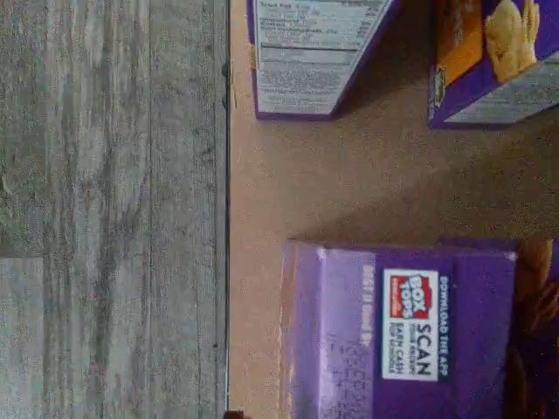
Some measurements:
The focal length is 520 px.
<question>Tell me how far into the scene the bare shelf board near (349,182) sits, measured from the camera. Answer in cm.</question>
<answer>Around 32.6 centimeters.</answer>
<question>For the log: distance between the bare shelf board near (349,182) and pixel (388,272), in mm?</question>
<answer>They're about 209 millimeters apart.</answer>
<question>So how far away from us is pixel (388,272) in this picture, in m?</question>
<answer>Somewhere near 0.120 meters.</answer>
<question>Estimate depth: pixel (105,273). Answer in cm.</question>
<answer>38.7 centimeters, roughly.</answer>
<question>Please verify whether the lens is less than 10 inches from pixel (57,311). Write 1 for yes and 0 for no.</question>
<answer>0</answer>
